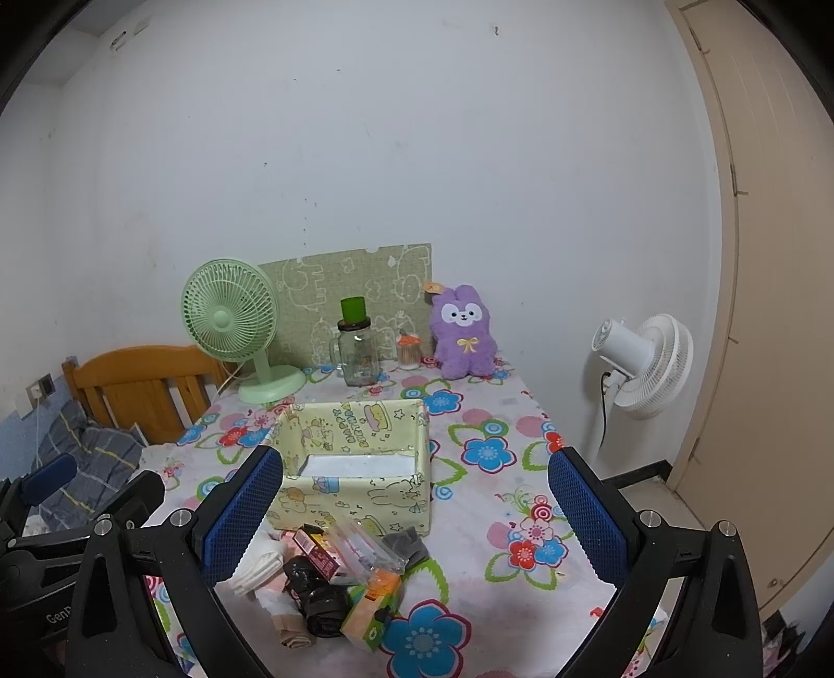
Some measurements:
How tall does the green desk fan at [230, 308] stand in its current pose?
29.5 centimeters
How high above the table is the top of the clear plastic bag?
7.2 centimeters
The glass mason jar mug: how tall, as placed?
13.2 centimeters
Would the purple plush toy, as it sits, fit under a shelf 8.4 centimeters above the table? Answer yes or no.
no
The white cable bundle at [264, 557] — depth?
26.1 centimeters
